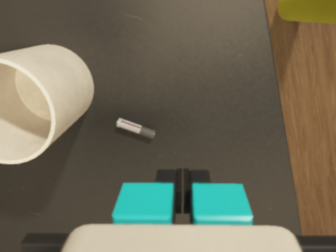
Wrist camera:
Say the depth of the battery seen at (135, 128).
Answer:
approx. 357 mm
Depth order question: does the mug seen at (17, 105) come after the surface at (23, 160) going away from the camera? Yes or no?
Answer:
yes
I want to know how far the surface at (153, 130) is from the camera.
Answer:
approx. 361 mm
distance from the mug seen at (17, 105) to the battery seen at (135, 128)?
Answer:
approx. 130 mm
Based on this photo, what's the distance between the surface at (321, 219) and the surface at (21, 171)?
Answer:
approx. 1271 mm
What's the depth to the surface at (21, 171)?
Answer:
approx. 397 mm
If I'm looking through this camera, how far away is the surface at (98, 150)?
Answer:
approx. 381 mm
What's the distance to the surface at (321, 219) from the camera position?
Answer:
approx. 1295 mm
